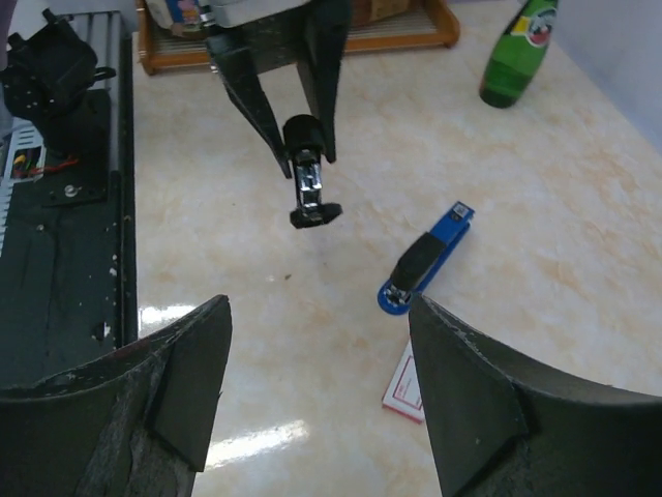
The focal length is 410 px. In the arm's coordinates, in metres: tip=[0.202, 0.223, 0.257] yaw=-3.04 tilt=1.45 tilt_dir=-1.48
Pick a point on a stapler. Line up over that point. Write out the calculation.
Stapler: at (426, 256)
Spot straight below the gripper: (300, 428)
Gap right in the image ≈ 0.110 m
Gap up in the image ≈ 0.141 m
Image right, in the arm's axes = (cos(yaw), sin(yaw)) = (cos(-3.04), sin(-3.04)) = (-0.995, -0.101)
Image up, in the arm's axes = (-sin(yaw), cos(yaw)) = (0.101, -0.995)
Move = gap right × image right + gap up × image up = 0.110 × (-0.995, -0.101) + 0.141 × (0.101, -0.995) = (-0.095, -0.151) m
Target = tip + move = (0.202, 0.223) + (-0.095, -0.151) = (0.107, 0.072) m
Length of the move = √((-0.095)² + (-0.151)²) = 0.178 m
Lined up already (within 0.02 m)? 0.178 ≥ 0.02, so no
